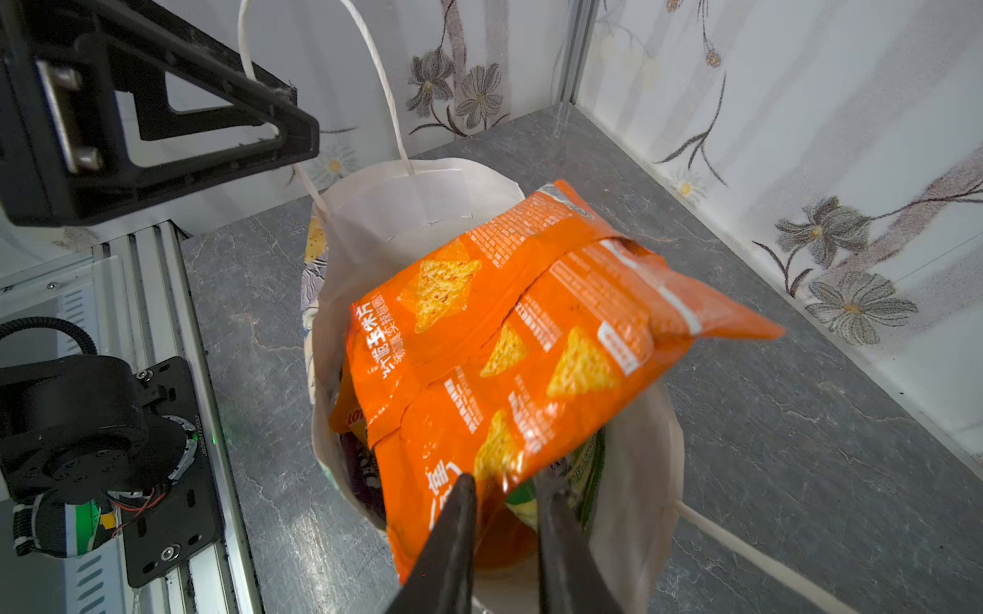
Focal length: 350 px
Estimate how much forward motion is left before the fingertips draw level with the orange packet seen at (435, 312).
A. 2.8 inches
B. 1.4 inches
A. 2.8 inches
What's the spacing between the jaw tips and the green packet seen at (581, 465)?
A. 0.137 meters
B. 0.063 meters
A. 0.137 meters
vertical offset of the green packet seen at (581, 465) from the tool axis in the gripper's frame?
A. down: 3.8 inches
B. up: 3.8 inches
A. down: 3.8 inches
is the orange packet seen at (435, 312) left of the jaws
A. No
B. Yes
B. Yes
